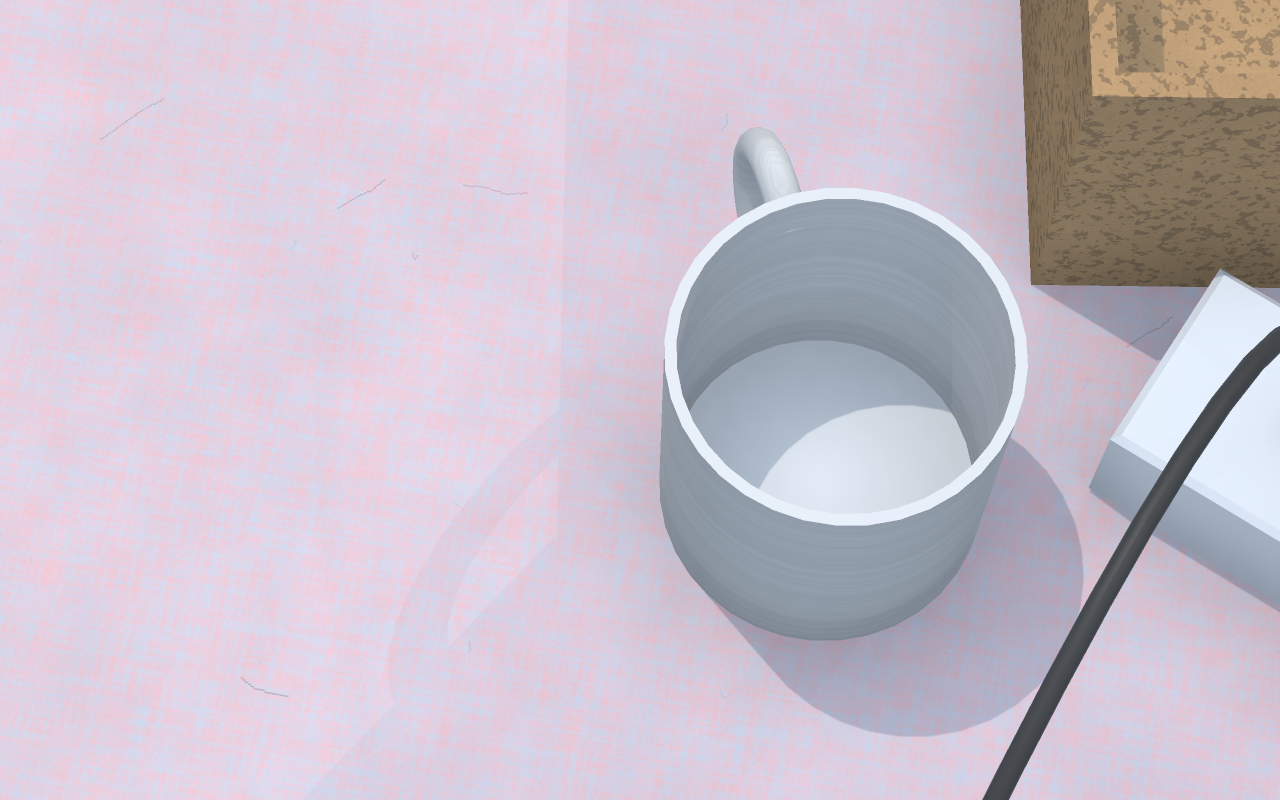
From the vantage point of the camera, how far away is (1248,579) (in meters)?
0.820

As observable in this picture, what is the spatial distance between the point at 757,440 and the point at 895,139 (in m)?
0.104

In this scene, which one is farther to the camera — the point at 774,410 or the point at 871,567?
the point at 774,410

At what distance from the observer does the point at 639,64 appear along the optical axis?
0.881 m

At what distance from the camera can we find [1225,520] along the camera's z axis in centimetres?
79.6

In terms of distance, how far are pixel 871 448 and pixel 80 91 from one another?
25.4 cm

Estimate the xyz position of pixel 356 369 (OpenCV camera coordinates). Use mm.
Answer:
(-80, -9, 846)

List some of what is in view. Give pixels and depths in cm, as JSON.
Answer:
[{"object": "mug", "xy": [833, 403], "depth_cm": 83.9}]

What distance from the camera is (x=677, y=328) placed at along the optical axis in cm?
74.3

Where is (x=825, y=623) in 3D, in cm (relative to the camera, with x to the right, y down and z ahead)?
(5.0, 6.0, 80.3)

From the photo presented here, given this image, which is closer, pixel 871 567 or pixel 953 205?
pixel 871 567

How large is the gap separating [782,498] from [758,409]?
27mm

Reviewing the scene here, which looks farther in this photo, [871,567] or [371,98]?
[371,98]

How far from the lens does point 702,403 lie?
0.839 m

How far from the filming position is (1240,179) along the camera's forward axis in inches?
31.06

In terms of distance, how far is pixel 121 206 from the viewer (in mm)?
863

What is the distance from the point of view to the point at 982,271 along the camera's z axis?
0.752 meters

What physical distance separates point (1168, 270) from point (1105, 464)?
0.068 metres
